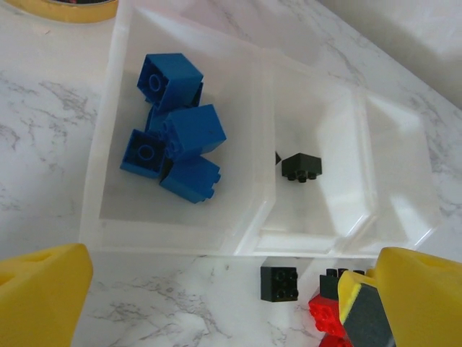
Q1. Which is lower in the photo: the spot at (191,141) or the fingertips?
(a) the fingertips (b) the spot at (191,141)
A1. (a)

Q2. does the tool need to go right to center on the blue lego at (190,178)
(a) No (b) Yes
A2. (a)

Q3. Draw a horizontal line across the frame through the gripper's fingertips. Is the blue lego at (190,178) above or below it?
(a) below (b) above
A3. (b)

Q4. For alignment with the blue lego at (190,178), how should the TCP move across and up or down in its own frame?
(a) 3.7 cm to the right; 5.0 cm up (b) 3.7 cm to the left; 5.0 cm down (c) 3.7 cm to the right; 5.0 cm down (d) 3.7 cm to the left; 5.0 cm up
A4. (b)

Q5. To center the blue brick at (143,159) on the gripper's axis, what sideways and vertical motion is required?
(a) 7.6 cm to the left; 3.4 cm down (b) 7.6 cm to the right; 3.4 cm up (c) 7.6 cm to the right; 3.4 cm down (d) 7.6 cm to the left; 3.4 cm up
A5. (a)

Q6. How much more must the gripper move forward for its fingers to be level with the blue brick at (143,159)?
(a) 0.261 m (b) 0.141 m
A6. (b)

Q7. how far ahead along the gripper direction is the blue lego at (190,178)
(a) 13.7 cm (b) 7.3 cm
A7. (a)

